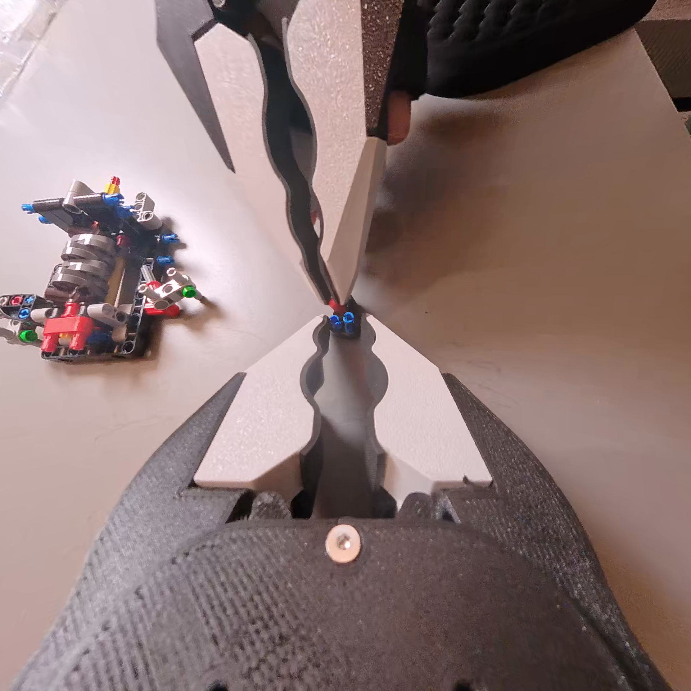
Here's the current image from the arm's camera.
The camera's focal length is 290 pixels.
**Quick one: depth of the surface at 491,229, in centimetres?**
roughly 16.4 centimetres

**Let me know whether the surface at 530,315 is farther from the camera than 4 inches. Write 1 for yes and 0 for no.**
1

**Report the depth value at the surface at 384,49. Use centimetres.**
roughly 8.2 centimetres

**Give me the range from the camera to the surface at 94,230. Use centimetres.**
roughly 16.0 centimetres

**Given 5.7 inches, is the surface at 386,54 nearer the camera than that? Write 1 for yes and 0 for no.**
1

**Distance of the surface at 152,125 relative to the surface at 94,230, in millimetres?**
roughly 121 millimetres

